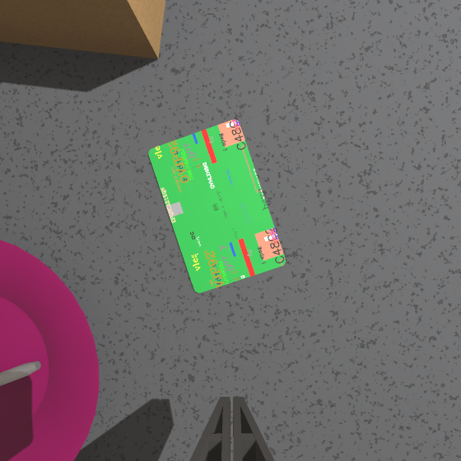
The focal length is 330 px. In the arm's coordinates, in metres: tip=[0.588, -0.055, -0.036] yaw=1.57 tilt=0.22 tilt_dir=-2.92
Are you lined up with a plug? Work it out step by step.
Plug: at (19, 372)
Spot straight below the gripper: (236, 357)
Gap right in the image ≈ -0.119 m
Gap up in the image ≈ -0.005 m
Image right, in the arm's axes = (cos(yaw), sin(yaw)) = (cos(1.57), sin(1.57)) = (0.001, 1.000)
Image up, in the arm's axes = (-sin(yaw), cos(yaw)) = (-1.000, 0.001)
Move = gap right * image right + gap up * image up = -0.119 * (0.001, 1.000) + (-0.005) * (-1.000, 0.001) = (0.005, -0.119) m
Goal = tip + move = (0.588, -0.055) + (0.005, -0.119) = (0.593, -0.174) m
Distance to move = sqrt(0.005^2 + (-0.119)^2) = 0.119 m
Lined up (within 0.02 m)? 0.119 >= 0.02, so no
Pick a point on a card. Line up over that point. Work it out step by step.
Card: at (216, 207)
Spot straight below the gripper: (236, 357)
Gap right in the image ≈ -0.010 m
Gap up in the image ≈ 0.085 m
Image right, in the arm's axes = (cos(yaw), sin(yaw)) = (cos(1.57), sin(1.57)) = (0.001, 1.000)
Image up, in the arm's axes = (-sin(yaw), cos(yaw)) = (-1.000, 0.001)
Move = gap right * image right + gap up * image up = -0.010 * (0.001, 1.000) + 0.085 * (-1.000, 0.001) = (-0.085, -0.010) m
Goal = tip + move = (0.588, -0.055) + (-0.085, -0.010) = (0.503, -0.065) m
Distance to move = sqrt((-0.085)^2 + (-0.010)^2) = 0.086 m
Lined up to begin with (within 0.02 m)? 0.086 >= 0.02, so no
